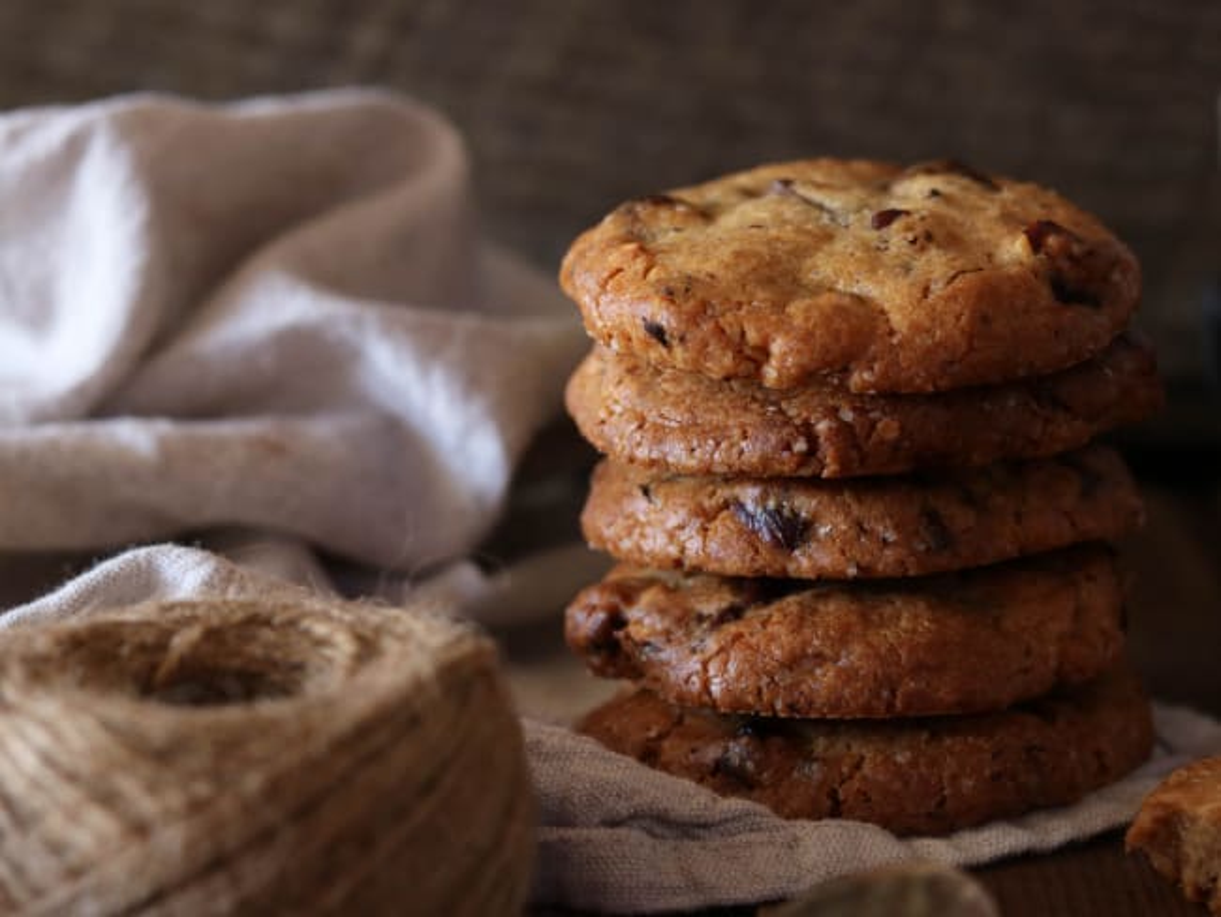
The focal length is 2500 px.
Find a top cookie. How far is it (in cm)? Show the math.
Pixel: (853, 279)
Opposite edges: (560, 273), (1135, 279)
Span in pixels = √((1135 − 560)² + (279 − 273)²) = 575 px
Physical span ≈ 7.2 cm
Distance = focal length × physical span ÷ span in pixels = 2500 × 7.2 ÷ 575 = 31.3 cm
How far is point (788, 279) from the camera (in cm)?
31.3
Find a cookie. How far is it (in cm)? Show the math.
Pixel: (848, 421)
Opposite edges: (577, 421), (1158, 404)
Span in pixels = √((1158 − 577)² + (421 − 404)²) = 581 px
Physical span ≈ 7.3 cm
Distance = focal length × physical span ÷ span in pixels = 2500 × 7.3 ÷ 581 = 31.4 cm
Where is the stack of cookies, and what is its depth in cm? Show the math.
Pixel: (861, 493)
Opposite edges: (804, 166), (923, 831)
Span in pixels = √((923 − 804)² + (831 − 166)²) = 676 px
Physical span ≈ 8.6 cm
Distance = focal length × physical span ÷ span in pixels = 2500 × 8.6 ÷ 676 = 31.8 cm
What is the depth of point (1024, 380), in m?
0.319
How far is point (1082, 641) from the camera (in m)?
0.325
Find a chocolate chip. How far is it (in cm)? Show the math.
Pixel: (953, 171)
Opposite edges: (904, 170), (1000, 186)
Span in pixels = √((1000 − 904)² + (186 − 170)²) = 97 px
Physical span ≈ 1.4 cm
Distance = focal length × physical span ÷ span in pixels = 2500 × 1.4 ÷ 97 = 36.1 cm
